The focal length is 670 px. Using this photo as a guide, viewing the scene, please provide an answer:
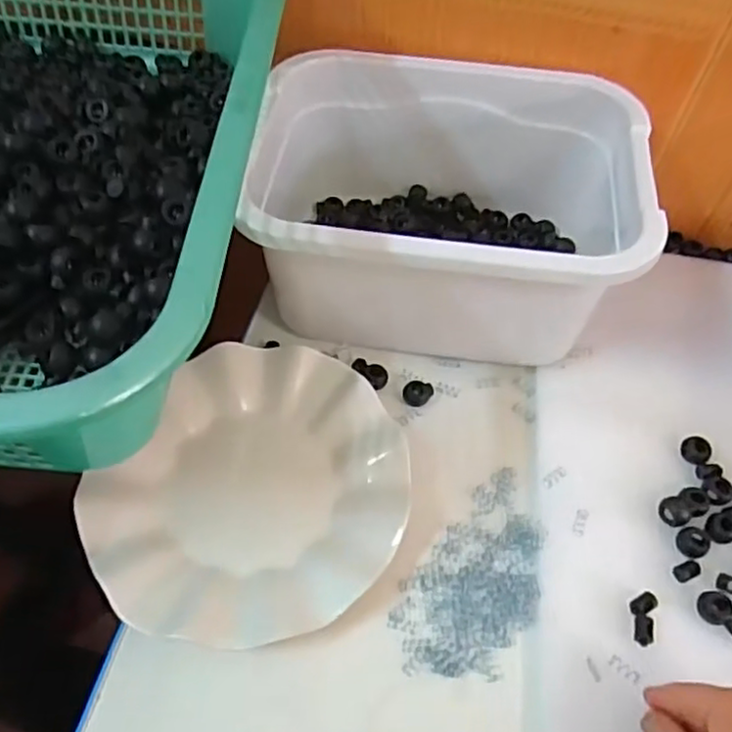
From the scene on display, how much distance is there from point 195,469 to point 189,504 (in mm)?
23

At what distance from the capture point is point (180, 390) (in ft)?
1.39

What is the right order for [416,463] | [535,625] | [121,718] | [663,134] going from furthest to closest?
[663,134]
[416,463]
[535,625]
[121,718]

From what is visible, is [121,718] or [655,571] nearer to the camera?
[121,718]

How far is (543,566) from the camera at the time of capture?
0.38 m

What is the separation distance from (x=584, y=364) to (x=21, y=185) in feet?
1.19

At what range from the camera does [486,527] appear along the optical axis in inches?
15.79

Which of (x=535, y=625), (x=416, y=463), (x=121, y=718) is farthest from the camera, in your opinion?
(x=416, y=463)

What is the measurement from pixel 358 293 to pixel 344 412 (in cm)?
7.6

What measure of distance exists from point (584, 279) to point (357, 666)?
24.2cm

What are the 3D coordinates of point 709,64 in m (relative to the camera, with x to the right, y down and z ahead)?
(0.229, -0.201, 0.448)

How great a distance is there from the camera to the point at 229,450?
41.5cm

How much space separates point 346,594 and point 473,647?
0.243 feet

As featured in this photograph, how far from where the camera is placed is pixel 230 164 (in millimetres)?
284

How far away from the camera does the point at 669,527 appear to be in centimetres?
39.7

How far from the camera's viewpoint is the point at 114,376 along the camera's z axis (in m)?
0.21

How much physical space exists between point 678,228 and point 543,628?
359mm

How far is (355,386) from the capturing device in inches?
16.93

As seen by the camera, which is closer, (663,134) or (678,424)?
(678,424)

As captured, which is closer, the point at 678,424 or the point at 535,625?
the point at 535,625

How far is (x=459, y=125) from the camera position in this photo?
1.648 ft

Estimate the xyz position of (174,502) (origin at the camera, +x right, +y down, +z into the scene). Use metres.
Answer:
(-0.111, 0.079, 0.392)

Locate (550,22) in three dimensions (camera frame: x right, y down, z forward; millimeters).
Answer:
(124, -231, 453)
